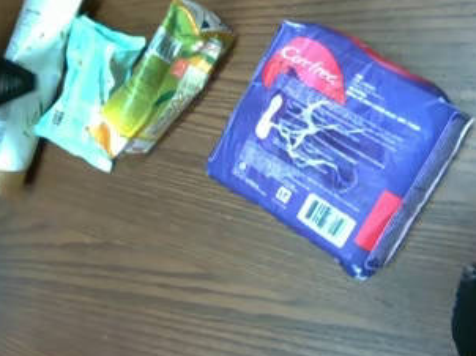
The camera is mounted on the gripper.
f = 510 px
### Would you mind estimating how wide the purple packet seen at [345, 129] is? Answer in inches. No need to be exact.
5 inches

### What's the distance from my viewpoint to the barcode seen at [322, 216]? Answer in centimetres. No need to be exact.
31 centimetres

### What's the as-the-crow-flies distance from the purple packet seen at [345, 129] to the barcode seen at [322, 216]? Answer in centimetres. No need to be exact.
6 centimetres

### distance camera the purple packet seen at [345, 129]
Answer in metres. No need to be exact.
0.31 metres

